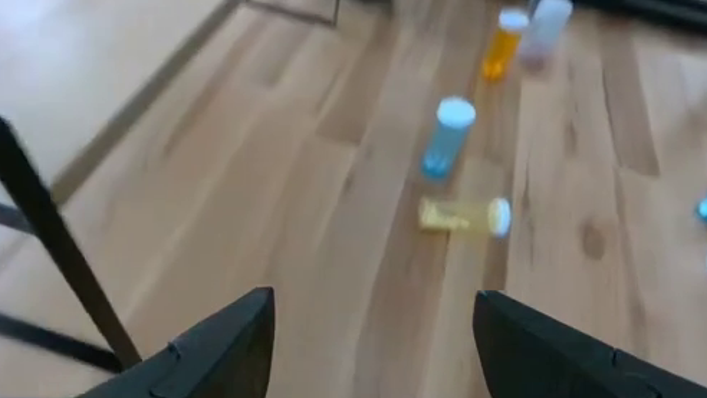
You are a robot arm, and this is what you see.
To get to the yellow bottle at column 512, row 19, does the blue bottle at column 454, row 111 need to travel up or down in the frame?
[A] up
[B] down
[A] up
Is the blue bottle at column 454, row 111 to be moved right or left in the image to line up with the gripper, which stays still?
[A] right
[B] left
[B] left
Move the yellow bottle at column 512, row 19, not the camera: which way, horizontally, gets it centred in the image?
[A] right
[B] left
[B] left
